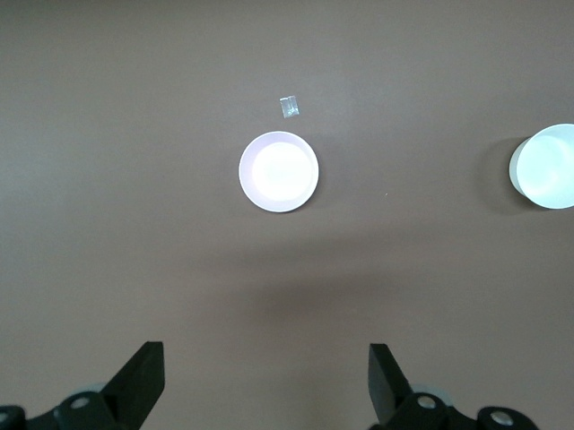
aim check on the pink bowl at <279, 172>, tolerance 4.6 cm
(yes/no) No.
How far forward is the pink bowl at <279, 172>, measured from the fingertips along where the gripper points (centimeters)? About 39.8 cm.
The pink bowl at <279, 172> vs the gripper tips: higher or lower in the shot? Higher.
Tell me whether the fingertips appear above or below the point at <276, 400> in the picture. Above.
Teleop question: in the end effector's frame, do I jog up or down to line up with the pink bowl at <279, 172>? Up.
